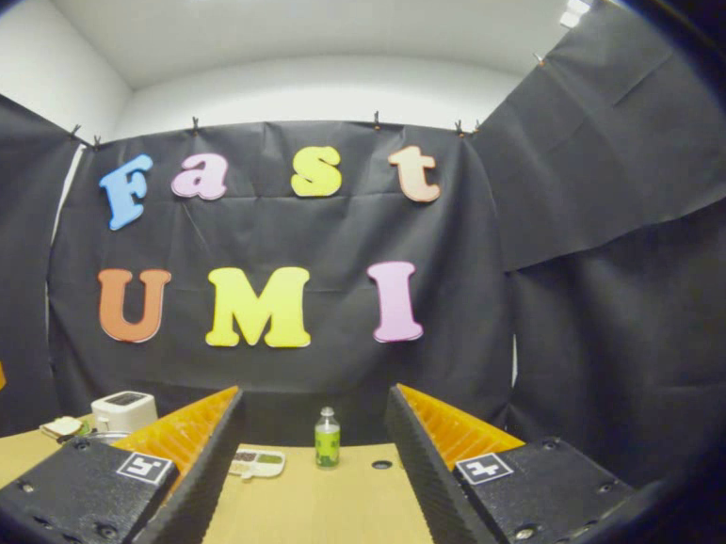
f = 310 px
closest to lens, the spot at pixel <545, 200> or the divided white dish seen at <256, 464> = The divided white dish seen at <256, 464>.
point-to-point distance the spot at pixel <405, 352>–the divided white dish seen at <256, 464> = 61.7 centimeters.
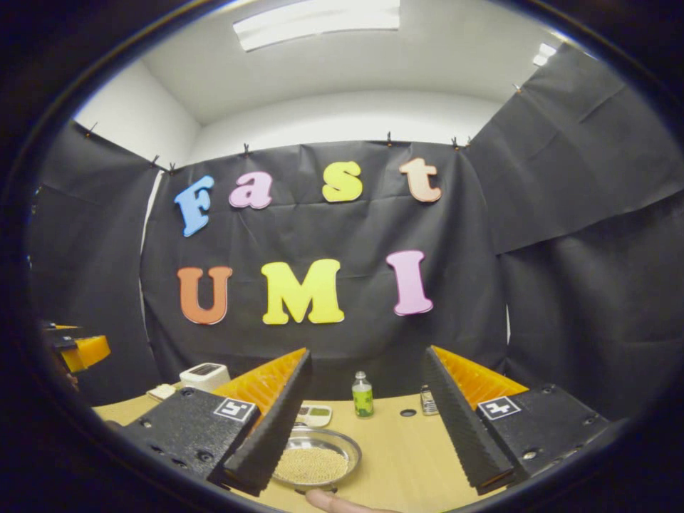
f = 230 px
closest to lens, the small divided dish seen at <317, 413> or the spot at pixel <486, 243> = The small divided dish seen at <317, 413>.
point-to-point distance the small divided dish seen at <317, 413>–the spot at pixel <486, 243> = 110.6 centimeters.
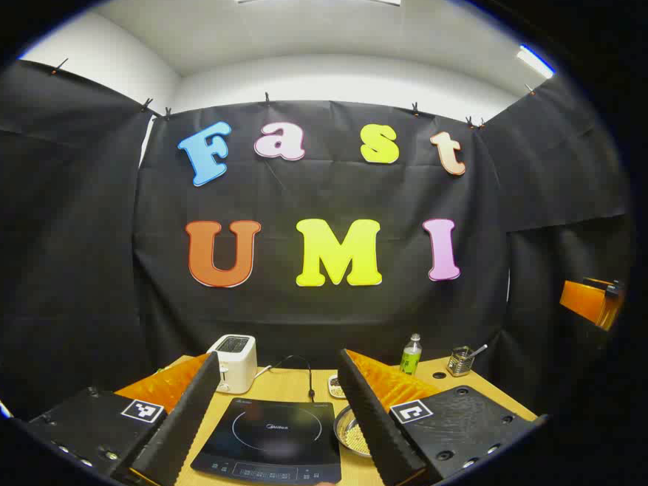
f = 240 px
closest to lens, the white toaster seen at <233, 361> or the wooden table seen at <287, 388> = The white toaster.
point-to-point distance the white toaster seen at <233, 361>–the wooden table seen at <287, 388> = 22.4 centimeters.
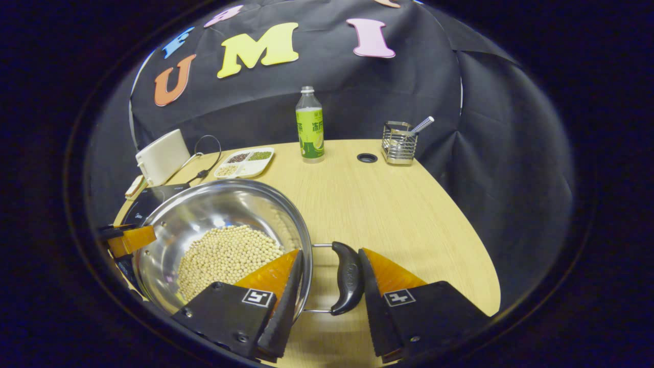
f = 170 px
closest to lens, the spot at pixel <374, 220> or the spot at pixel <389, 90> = The spot at pixel <374, 220>.
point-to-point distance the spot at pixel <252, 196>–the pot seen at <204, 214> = 10.4 centimeters.
